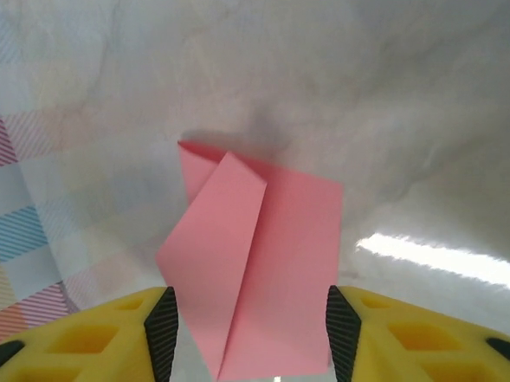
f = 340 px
Say how far the tool tip is from the paper at [248, 260].
a: 4cm b: 2cm c: 9cm d: 20cm
Answer: c
